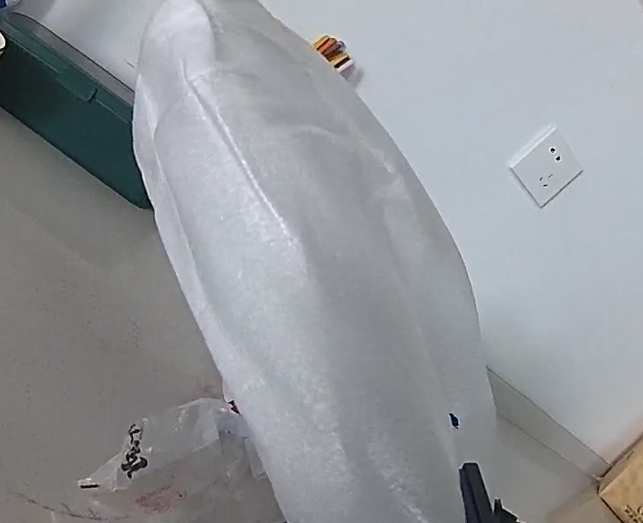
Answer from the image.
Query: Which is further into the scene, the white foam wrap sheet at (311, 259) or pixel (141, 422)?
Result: Pixel (141, 422)
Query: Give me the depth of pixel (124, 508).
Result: 8.5 in
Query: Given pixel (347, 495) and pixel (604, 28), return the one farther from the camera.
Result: Pixel (604, 28)
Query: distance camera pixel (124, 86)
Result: 19.9 in
